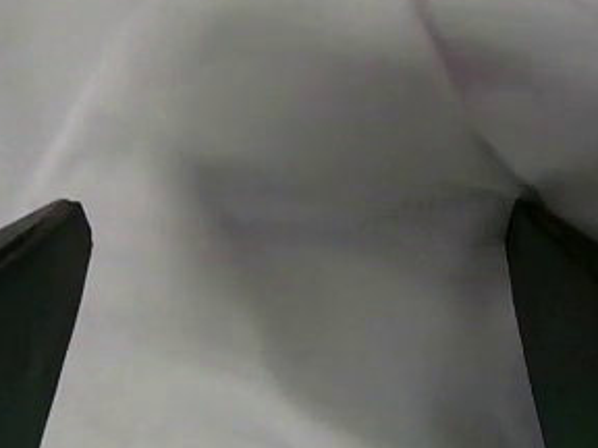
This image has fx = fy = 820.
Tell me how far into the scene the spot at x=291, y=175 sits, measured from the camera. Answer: approximately 164mm
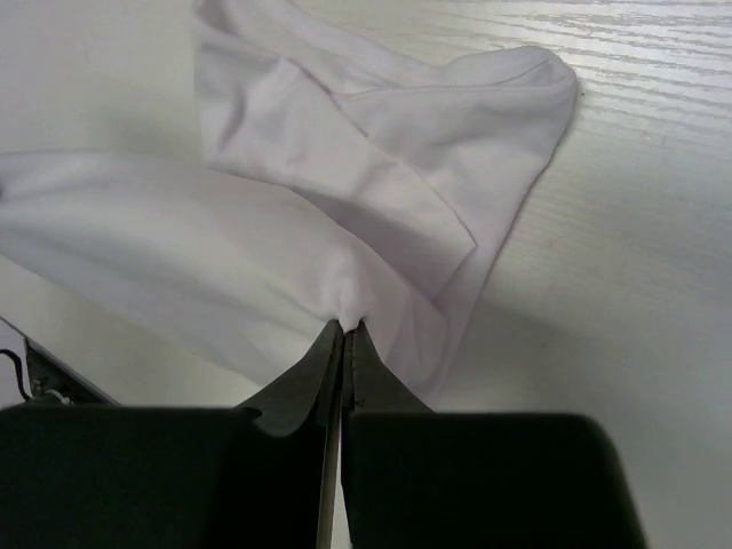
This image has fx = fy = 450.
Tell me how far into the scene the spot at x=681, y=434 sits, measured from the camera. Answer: approximately 206mm
